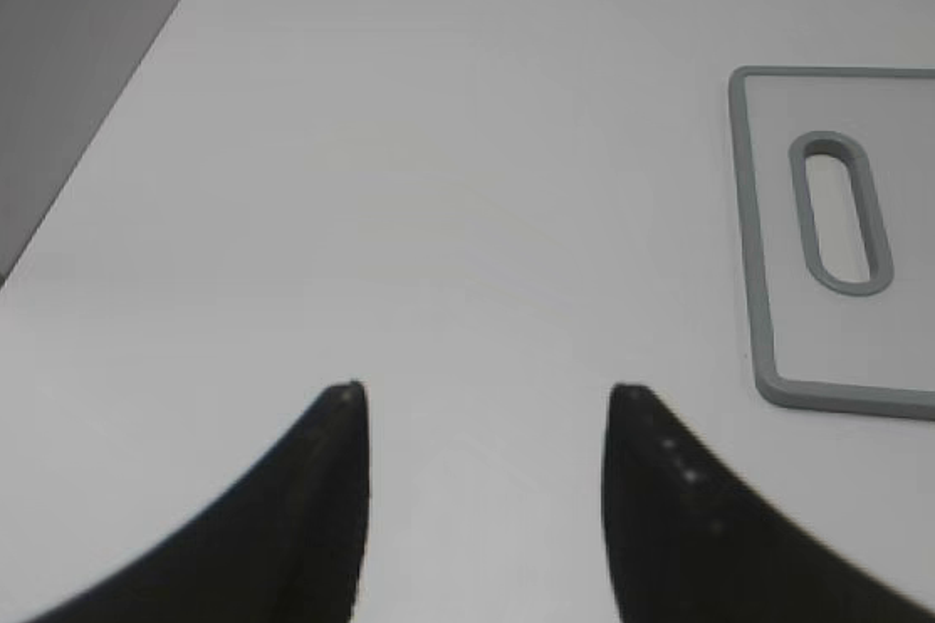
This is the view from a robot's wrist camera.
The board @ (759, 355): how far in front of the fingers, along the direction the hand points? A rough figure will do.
Approx. 23 cm.
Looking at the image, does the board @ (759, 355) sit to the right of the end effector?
yes
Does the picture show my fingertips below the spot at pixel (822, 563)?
No.
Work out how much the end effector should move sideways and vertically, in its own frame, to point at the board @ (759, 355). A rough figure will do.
Right: 13 cm; down: 11 cm.
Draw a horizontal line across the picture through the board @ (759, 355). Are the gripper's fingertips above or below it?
Below.
